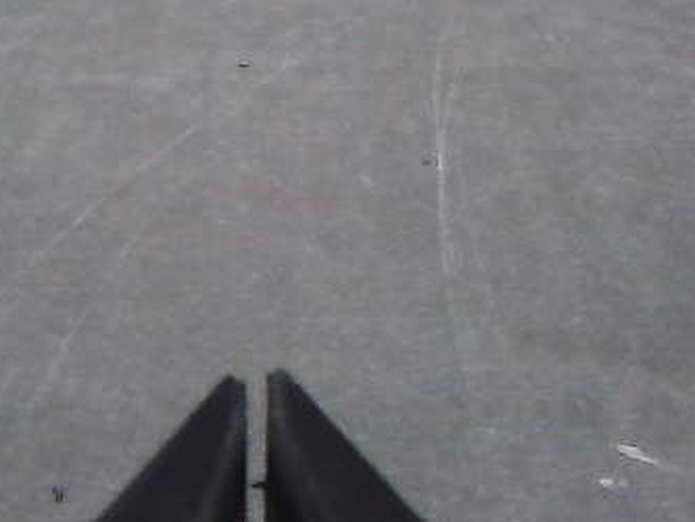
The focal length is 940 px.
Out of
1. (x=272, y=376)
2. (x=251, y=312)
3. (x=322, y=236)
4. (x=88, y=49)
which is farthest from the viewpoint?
(x=88, y=49)

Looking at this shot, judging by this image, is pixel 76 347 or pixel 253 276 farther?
pixel 253 276

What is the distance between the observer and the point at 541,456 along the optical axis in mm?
273

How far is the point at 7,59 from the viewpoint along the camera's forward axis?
0.433 metres

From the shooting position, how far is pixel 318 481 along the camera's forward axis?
96 mm

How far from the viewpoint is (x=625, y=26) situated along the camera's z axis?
50.9cm

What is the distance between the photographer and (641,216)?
369 millimetres

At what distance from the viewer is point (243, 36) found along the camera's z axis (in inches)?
18.55

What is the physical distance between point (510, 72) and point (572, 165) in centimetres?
8.3

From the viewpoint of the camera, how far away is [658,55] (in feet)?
1.584

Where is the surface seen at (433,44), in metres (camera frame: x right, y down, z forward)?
(0.043, -0.109, 0.476)

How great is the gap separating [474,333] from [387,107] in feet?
0.483

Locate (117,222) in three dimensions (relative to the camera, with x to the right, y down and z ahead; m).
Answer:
(-0.084, -0.014, 0.341)

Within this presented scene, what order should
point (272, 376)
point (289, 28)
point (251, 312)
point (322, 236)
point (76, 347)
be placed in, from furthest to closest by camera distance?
point (289, 28)
point (322, 236)
point (251, 312)
point (76, 347)
point (272, 376)

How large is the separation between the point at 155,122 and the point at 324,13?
14.3 cm

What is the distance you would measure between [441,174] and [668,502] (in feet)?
0.520

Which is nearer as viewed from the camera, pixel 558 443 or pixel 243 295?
pixel 558 443

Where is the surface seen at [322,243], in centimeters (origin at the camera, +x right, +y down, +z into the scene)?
(-0.9, -0.6, 34.0)

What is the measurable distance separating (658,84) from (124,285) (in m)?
0.279

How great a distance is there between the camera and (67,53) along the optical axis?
44.3 centimetres

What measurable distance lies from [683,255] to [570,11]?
0.216m

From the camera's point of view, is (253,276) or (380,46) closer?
(253,276)

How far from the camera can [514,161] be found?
1.288 feet
